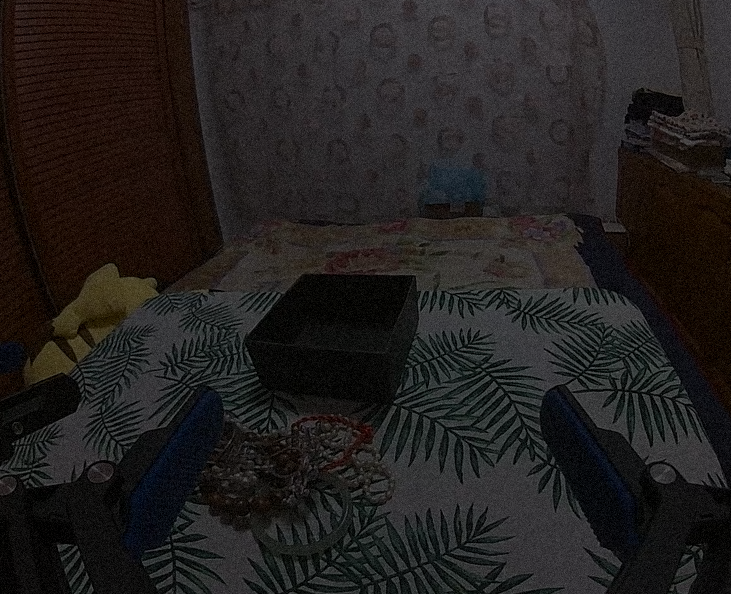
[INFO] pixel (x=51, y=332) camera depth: 61.2 centimeters.
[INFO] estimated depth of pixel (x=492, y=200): 210.3 centimeters.
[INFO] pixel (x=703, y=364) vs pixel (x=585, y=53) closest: Pixel (x=703, y=364).
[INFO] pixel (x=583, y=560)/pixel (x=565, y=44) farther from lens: Pixel (x=565, y=44).
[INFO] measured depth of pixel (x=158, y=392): 36.5 centimeters.
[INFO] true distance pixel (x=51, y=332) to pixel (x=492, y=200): 212.4 centimeters.
